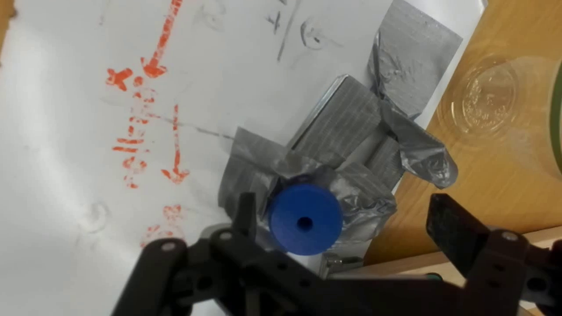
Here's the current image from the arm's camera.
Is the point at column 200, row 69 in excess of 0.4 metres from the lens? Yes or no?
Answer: no
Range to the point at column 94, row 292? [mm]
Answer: 167 millimetres
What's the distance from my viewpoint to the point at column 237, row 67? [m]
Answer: 0.156 metres
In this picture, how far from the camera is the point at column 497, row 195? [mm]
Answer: 215 millimetres
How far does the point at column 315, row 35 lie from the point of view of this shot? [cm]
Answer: 15.9 centimetres
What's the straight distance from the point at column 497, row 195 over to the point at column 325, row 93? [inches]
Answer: 5.6 inches
